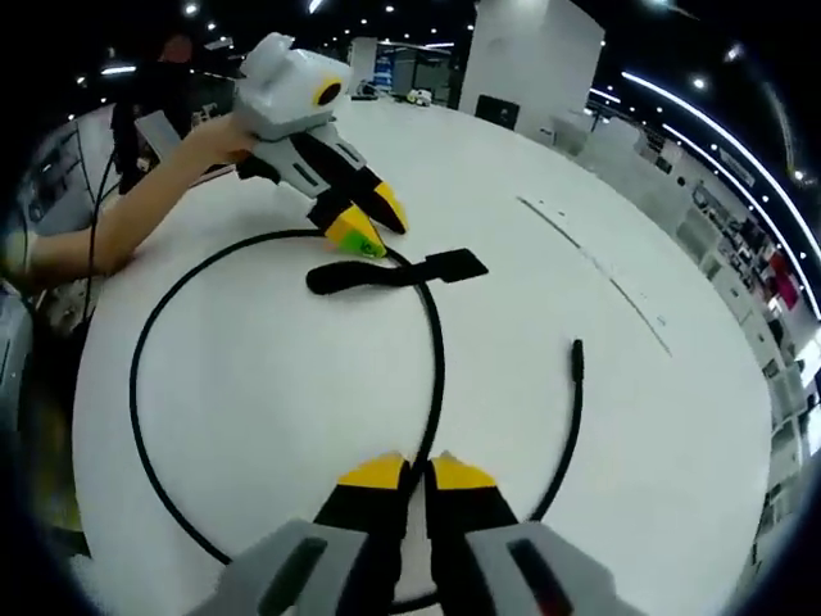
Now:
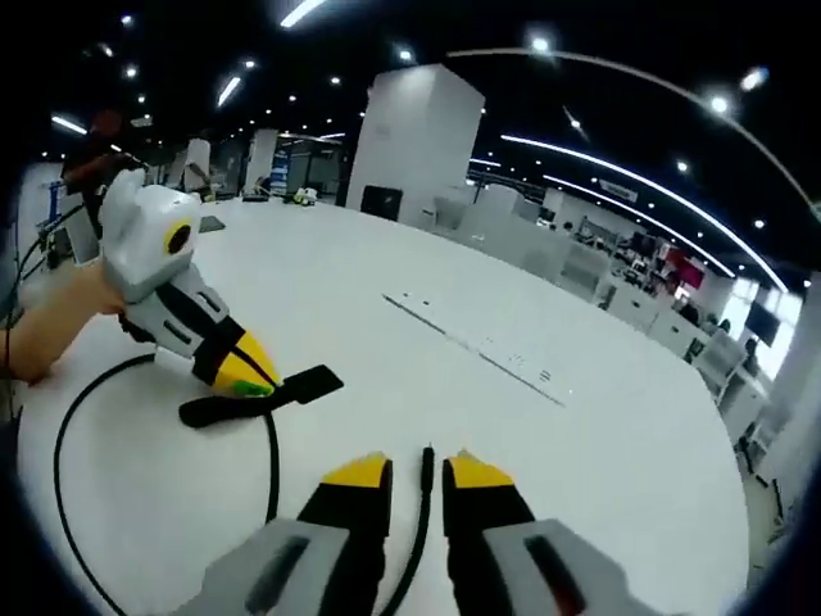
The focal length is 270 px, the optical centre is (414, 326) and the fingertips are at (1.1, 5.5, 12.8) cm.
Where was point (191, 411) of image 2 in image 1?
[319, 276]
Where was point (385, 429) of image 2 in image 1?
[531, 322]
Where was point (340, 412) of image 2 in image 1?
[489, 296]
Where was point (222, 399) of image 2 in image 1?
[357, 264]
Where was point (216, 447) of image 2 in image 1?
[347, 315]
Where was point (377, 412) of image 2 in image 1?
[524, 304]
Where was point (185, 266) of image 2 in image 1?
[323, 122]
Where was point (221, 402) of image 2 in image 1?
[359, 268]
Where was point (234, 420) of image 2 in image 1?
[370, 289]
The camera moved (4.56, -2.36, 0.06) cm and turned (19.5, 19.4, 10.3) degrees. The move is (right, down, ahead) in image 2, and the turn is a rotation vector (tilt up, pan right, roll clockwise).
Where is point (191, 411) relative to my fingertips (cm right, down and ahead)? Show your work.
Match in image 1: (319, 276)
Lens distortion: too large to triangulate
Depth by eye ≈ 13.8 cm
Right of the camera ≈ -16.0 cm
Down from the camera ≈ 6.1 cm
From the fingertips = (right, down, depth) - fingertips = (-16.0, 6.1, 13.8) - (1.1, 5.5, 12.8) = (-17.1, 0.6, 1.0) cm
If I closed now, would that point be between the fingertips? no
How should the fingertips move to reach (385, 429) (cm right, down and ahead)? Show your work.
Match in image 1: (531, 322)
Lens distortion: too large to triangulate
Depth by eye ≈ 19.4 cm
Right of the camera ≈ -2.2 cm
Down from the camera ≈ 7.8 cm
From the fingertips = (right, down, depth) - fingertips = (-2.2, 7.8, 19.4) - (1.1, 5.5, 12.8) = (-3.3, 2.3, 6.6) cm
If I closed now, would that point be between the fingertips? no
